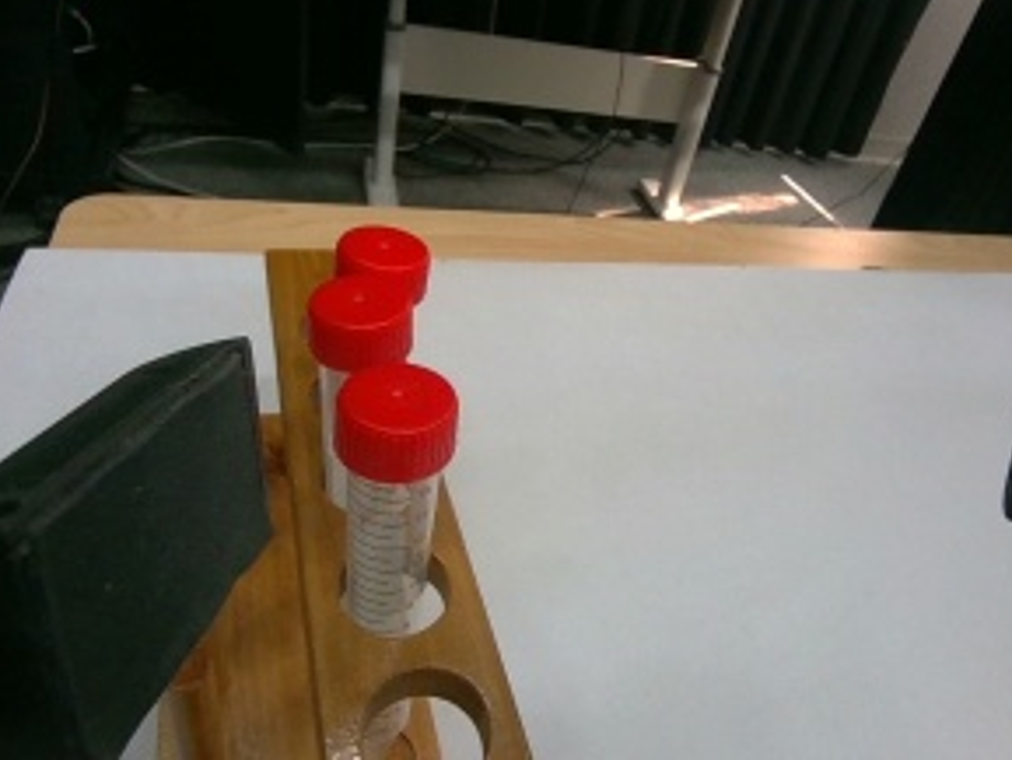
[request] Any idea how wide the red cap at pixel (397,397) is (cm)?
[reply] 2.0 cm.
